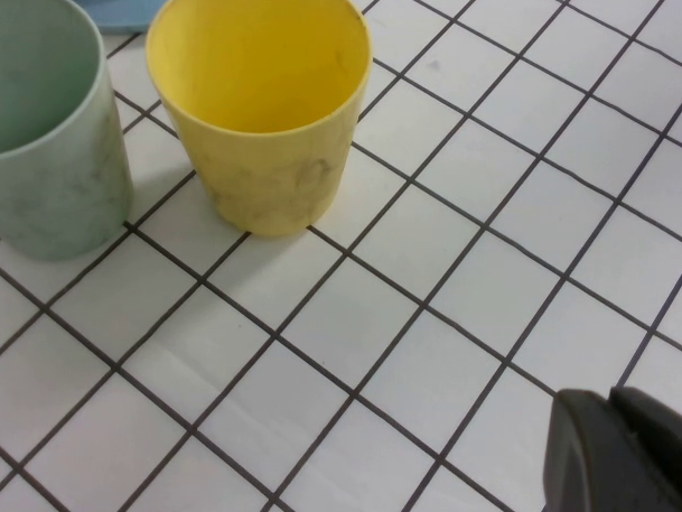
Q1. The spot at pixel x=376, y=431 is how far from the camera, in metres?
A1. Maybe 0.262 m.

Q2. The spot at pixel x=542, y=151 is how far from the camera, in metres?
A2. Maybe 0.333 m.

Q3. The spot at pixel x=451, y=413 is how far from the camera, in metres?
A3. Maybe 0.267 m.

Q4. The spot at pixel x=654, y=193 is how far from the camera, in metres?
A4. Maybe 0.324 m.

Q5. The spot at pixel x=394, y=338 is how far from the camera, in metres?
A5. Maybe 0.281 m.

